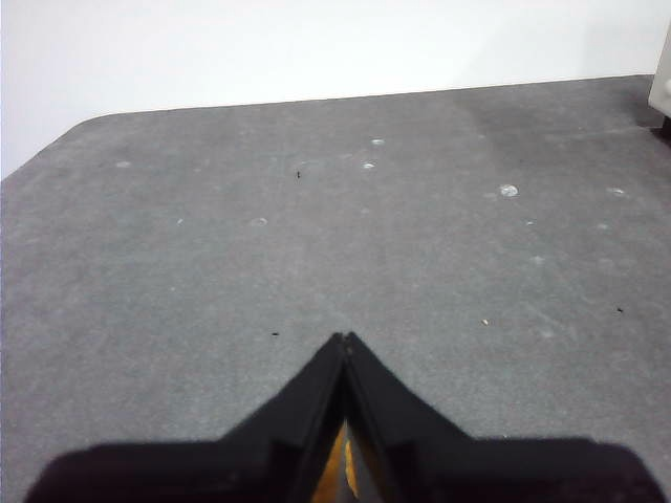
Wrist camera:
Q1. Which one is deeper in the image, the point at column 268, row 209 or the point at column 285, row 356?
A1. The point at column 268, row 209 is further.

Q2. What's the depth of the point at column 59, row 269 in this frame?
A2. 389 mm, roughly.

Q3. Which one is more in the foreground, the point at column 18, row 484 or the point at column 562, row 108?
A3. The point at column 18, row 484 is closer.

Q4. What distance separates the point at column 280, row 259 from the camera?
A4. Roughly 381 mm.

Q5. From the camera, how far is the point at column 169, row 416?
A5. 260 mm or so.

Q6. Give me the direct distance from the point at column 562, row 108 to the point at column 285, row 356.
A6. About 533 mm.

